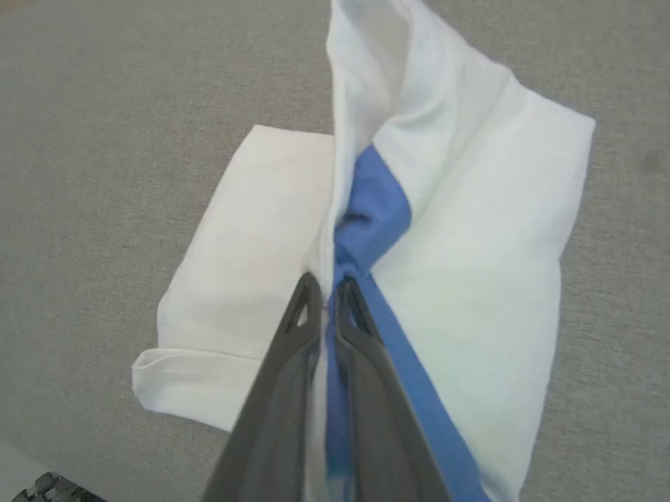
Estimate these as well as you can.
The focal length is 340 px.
**Which has the lower depth value, pixel (x=580, y=264) or the garment at (x=481, y=244)?**
the garment at (x=481, y=244)

**Find the distance between pixel (x=587, y=54) and the camera.**
0.210 m

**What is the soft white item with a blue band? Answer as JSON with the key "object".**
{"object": "cloth"}

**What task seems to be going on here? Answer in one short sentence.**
The gripper is pinching and handling a piece of fabric, perhaps to fold or spread it.

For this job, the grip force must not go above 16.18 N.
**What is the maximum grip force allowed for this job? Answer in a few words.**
16.18 N

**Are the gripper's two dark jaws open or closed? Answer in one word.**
Closed

